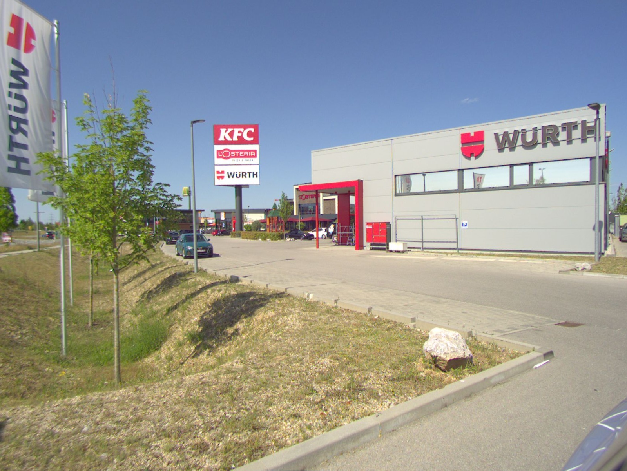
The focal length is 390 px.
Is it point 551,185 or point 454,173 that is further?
point 454,173

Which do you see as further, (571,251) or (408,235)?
(408,235)

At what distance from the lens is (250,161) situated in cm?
6889

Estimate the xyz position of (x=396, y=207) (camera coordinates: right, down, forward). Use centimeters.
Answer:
(506, -163, 2392)

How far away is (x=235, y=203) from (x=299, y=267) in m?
55.5

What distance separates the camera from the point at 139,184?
25.4 feet

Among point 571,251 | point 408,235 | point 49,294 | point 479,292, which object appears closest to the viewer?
point 479,292

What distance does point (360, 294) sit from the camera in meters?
9.82

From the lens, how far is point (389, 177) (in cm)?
2412

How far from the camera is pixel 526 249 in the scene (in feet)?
65.6

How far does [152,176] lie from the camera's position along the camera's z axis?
833 centimetres

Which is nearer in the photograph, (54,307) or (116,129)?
(116,129)

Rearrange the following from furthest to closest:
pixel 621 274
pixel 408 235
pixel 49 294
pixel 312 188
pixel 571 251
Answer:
pixel 312 188 > pixel 408 235 > pixel 571 251 > pixel 49 294 > pixel 621 274

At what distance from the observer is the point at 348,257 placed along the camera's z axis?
1990 centimetres

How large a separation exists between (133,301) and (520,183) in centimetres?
1884

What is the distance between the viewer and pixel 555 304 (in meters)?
8.43

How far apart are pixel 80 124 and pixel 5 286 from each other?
9.01 metres

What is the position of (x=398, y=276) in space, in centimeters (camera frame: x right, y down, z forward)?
(277, 130, 1285)

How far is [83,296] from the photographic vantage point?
17.6m

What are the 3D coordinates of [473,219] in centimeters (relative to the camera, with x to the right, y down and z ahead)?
(860, -80, 2137)

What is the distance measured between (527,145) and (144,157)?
61.0 feet

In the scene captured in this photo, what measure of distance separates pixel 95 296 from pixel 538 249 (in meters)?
21.4

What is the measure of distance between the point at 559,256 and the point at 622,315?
1026cm
